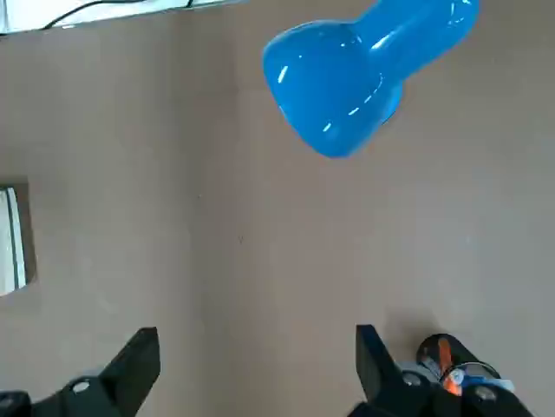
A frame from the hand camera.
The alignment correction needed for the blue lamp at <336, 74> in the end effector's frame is 5 centimeters right and 14 centimeters up.
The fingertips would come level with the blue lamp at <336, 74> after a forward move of 8 centimeters.
